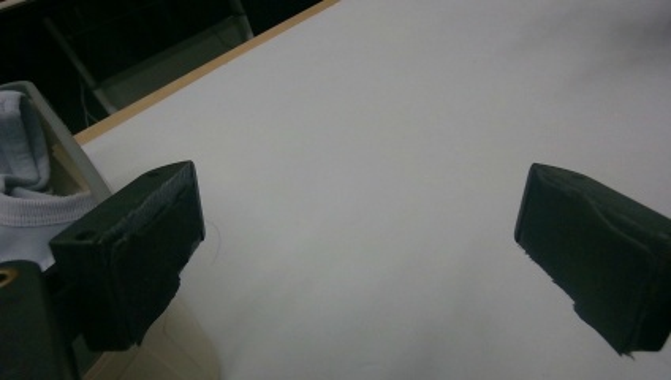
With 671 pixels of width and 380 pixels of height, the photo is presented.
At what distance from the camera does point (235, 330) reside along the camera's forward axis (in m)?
0.164

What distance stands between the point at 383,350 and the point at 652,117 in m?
0.213

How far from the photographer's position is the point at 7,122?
0.217m

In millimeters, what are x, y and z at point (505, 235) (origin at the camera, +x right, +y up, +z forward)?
(84, -22, 169)

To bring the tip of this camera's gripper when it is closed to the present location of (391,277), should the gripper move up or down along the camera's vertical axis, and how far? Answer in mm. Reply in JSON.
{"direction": "down", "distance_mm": 41}

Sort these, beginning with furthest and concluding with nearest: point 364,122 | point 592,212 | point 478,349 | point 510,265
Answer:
1. point 364,122
2. point 510,265
3. point 478,349
4. point 592,212

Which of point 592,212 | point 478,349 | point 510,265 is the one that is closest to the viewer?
point 592,212

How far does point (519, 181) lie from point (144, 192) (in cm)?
18.7

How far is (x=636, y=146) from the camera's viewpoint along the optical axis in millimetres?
192

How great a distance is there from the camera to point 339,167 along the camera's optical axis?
0.236 meters

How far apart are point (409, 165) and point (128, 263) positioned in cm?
18.2

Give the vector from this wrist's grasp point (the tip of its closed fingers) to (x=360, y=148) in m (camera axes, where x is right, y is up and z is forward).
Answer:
(0.008, 0.032, 0.134)

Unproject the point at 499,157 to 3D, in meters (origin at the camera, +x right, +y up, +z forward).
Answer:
(0.100, 0.020, 0.210)

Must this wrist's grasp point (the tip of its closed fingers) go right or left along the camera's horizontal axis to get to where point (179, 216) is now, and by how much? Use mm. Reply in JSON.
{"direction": "left", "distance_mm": 48}

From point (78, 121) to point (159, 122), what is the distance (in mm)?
1420

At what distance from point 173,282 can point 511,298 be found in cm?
13.4

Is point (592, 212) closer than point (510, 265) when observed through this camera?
Yes

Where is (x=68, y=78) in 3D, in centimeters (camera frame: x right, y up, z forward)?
(-105.5, 44.2, 134.7)

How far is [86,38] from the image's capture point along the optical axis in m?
1.359

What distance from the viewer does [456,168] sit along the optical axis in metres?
0.210

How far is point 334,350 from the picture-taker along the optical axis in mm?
147

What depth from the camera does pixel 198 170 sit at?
27.1 cm

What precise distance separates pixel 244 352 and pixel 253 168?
0.136 m

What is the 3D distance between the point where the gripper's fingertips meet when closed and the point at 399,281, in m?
0.070

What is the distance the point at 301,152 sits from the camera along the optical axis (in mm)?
257

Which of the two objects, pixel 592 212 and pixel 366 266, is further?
pixel 366 266

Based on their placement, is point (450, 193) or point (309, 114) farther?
point (309, 114)
